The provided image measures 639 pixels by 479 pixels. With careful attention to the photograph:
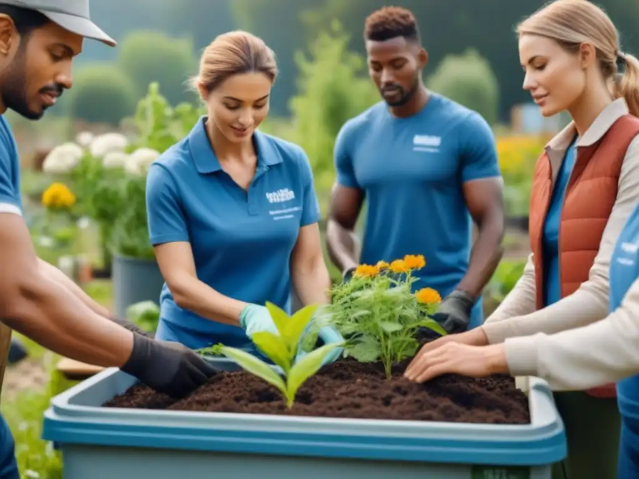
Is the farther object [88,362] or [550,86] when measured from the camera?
[550,86]

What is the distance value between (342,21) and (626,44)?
1941 millimetres

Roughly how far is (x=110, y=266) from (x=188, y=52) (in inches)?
58.8

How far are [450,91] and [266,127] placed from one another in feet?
2.90

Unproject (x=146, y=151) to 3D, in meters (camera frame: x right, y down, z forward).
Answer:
(-0.71, -0.36, 3.40)

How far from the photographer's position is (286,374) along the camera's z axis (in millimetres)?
1446

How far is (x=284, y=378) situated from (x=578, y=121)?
2.61 feet

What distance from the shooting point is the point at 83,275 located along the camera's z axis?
15.5 ft

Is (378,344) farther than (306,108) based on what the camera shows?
No

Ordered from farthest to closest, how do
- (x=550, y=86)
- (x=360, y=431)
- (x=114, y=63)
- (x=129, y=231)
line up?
(x=114, y=63) > (x=129, y=231) > (x=550, y=86) > (x=360, y=431)

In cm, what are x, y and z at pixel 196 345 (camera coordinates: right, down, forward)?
(-29, 25, 194)

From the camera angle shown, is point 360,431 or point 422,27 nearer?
point 360,431

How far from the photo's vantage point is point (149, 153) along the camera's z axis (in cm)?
340

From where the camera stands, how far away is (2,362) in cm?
173

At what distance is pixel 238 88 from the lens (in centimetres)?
185

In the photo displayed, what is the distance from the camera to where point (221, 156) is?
1.96 m

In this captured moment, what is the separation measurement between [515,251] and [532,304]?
8.42 feet

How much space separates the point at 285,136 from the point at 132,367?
2.64 meters

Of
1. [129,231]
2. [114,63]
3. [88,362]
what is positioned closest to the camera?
[88,362]

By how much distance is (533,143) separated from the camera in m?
4.00

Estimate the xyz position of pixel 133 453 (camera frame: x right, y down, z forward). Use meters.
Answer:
(-0.28, 0.32, 1.25)

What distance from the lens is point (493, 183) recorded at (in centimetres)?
235

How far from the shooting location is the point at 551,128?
3967mm
